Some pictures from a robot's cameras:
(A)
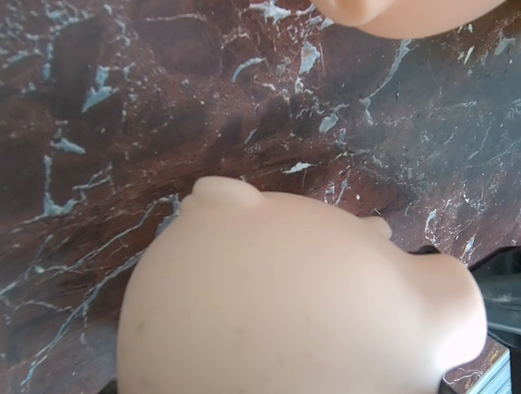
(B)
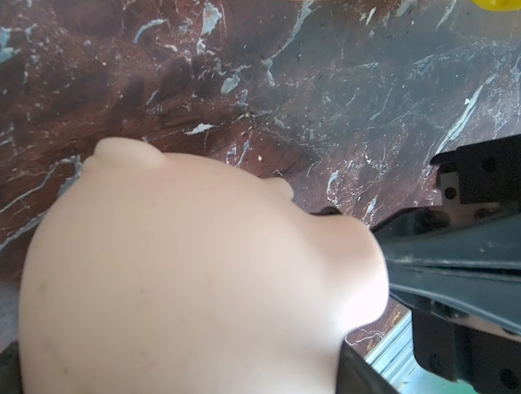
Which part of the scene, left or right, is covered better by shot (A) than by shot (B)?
left
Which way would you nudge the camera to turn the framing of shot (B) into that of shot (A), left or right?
left
